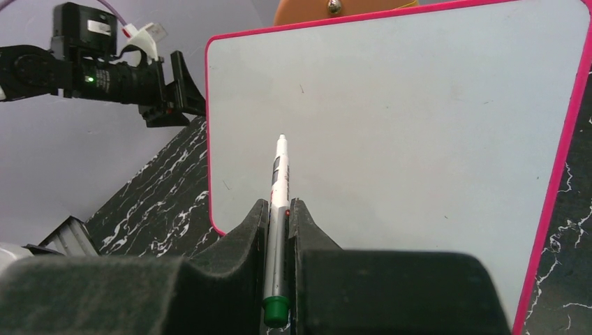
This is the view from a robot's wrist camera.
In three-dimensional space, how far apart are the spot at [572, 174] and the spot at [375, 231]? No need to be exact. Don't use digits. -> eleven inches
Which is nearest the camera out of the spot at [572, 174] and the spot at [134, 226]? -> the spot at [572, 174]
Looking at this photo, what's the depth of the spot at [120, 215]? No need to be exact. Don't use digits. -> twenty-six inches
Checking: how far is the spot at [223, 107] from my camera right now? No need to be exact. Don't use digits. -> seventeen inches
At what distance from the camera does the spot at [375, 231] appear? No need to be exact. Don't use digits. -> twelve inches
Checking: how far is the spot at [223, 107] from the spot at [120, 215]? No need to be exact. Don't use digits. -> sixteen inches
